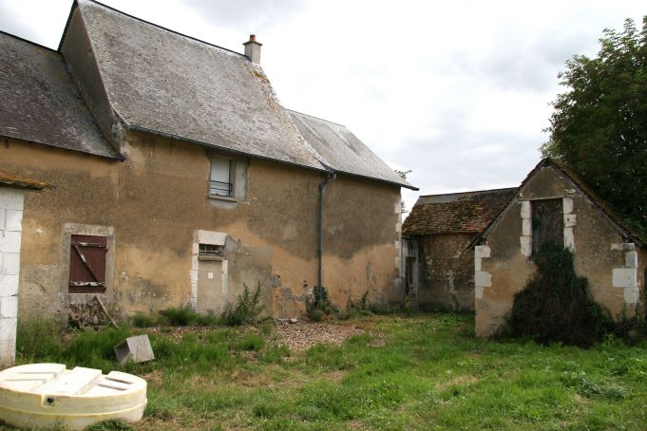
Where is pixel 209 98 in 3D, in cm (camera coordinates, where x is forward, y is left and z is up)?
(1584, 306, 315)

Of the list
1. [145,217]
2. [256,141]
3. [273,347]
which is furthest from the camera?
[256,141]

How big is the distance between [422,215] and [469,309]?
4.05 meters

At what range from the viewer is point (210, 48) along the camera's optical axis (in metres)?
18.1

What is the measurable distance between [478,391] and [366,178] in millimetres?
11264

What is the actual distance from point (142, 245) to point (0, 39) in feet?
19.0

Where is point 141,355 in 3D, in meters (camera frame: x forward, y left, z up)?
(8.79, 2.71, -2.08)

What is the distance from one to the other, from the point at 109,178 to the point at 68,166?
0.88m

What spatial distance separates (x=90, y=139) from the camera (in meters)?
12.4

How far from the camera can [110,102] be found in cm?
1289

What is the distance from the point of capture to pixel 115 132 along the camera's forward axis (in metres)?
12.8

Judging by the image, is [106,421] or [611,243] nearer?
[106,421]

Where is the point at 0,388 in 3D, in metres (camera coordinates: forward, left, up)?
(5.85, 3.19, -1.71)

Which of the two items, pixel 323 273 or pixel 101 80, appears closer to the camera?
pixel 101 80

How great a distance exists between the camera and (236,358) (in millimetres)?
9481

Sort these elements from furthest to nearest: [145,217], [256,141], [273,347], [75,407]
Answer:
[256,141], [145,217], [273,347], [75,407]

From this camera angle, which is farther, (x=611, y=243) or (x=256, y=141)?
(x=256, y=141)

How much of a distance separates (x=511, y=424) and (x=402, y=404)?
1.34 m

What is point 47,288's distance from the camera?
1123 centimetres

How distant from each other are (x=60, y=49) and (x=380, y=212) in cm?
1023

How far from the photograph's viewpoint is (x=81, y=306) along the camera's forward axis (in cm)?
1166

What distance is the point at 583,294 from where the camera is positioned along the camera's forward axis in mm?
10944

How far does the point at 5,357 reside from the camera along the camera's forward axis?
289 inches
